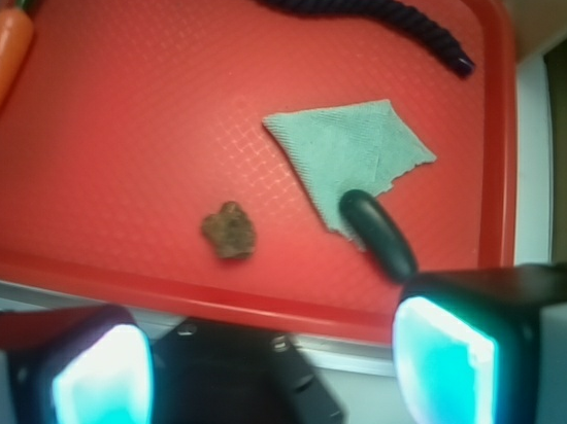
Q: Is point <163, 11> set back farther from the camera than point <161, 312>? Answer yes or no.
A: Yes.
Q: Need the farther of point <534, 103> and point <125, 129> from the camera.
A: Point <534, 103>.
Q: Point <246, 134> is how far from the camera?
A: 24.3 cm.
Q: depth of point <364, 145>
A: 24.4 cm.
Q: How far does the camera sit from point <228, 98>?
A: 24.5 cm.
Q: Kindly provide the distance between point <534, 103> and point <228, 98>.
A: 25.7 cm.
